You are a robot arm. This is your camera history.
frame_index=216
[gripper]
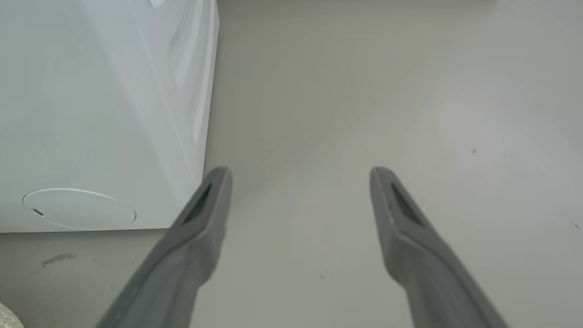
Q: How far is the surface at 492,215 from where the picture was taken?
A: 19.9 inches.
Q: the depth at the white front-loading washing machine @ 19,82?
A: 9.4 inches.
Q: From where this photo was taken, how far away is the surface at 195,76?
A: 19.4 inches.
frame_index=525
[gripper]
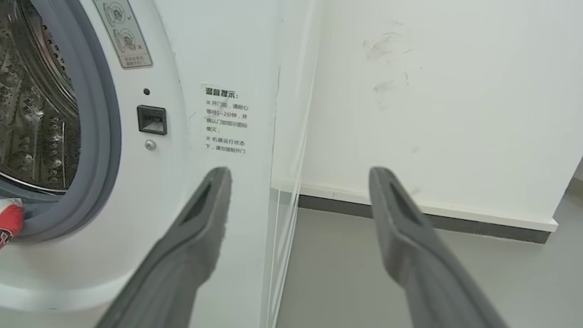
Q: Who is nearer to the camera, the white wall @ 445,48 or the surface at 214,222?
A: The surface at 214,222.
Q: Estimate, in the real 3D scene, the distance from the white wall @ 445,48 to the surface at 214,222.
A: 31.7 inches.
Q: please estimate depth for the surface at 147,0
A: 9.0 inches.
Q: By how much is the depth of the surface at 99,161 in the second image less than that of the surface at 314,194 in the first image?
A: 8.7 inches.
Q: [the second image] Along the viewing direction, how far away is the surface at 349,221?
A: 38.4 inches.
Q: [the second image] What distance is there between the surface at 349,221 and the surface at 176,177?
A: 29.3 inches.
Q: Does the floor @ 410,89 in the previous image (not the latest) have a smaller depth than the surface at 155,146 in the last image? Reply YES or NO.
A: NO.
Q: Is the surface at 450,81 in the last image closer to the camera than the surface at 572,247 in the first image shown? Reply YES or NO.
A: NO.
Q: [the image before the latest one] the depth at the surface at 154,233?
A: 18.8 inches.
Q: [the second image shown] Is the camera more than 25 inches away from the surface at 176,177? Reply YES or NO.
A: NO.
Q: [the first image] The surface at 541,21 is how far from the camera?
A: 31.0 inches.
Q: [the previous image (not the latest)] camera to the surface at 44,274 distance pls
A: 17.2 inches.
